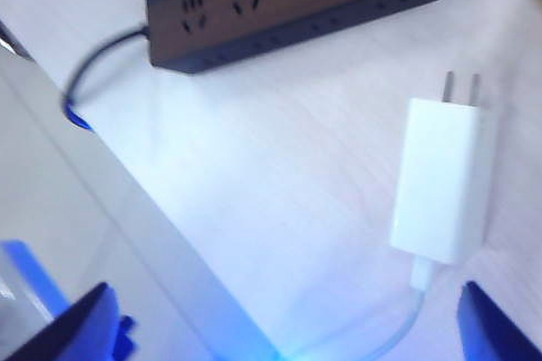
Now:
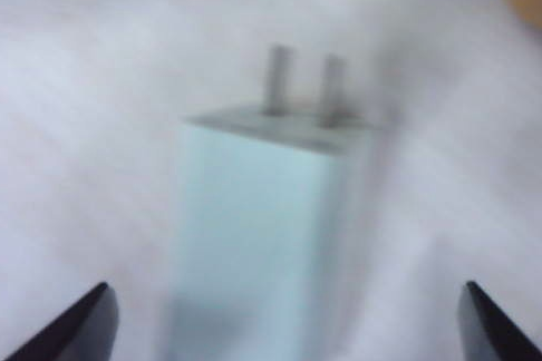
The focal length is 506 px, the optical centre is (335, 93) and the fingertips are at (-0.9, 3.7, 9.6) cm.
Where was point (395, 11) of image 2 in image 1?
[509, 55]
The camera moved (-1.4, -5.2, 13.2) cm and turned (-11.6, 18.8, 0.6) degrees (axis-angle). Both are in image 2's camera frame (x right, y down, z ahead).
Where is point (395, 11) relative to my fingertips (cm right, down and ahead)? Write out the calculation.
In image 1: (509, 55)
Lens distortion: small
Corrected for the turn = (509, 55) rotated by (11.6, -18.8, -0.6) degrees = (338, -48)
Parallax in y = -48 - 11 = -59 px
Pixels from centre = -48 - 93 = -141 px
Depth = (focal length * move down - pixels from centre * move ahead) / parallax = (506 * (-5.2) - (-141) * 13.2) / (-59) = (-2631.2 - (-1861.2)) / (-59) = -770 / (-59) = 13.1 cm
Right of the camera = (x - centre x) * depth / focal length = (395 - 335) * 13.1 / 506 = 1.6 cm
Down from the camera = (y - centre y) * depth / focal length = (11 - 93) * 13.1 / 506 = -2.1 cm
Offset = (right, down, depth) - fingertips = (1.6, -2.1, 13.1) - (-0.9, 3.7, 9.6) = (2.5, -5.8, 3.5) cm
Between the fingers? no
